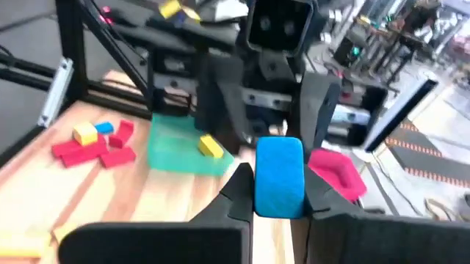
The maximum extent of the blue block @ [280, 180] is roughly 2.5 cm.
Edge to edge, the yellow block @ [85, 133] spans 4.8 cm.
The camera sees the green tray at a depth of 47.9 cm.
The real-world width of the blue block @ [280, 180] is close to 1.5 cm.
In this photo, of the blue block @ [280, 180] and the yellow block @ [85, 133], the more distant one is the yellow block.
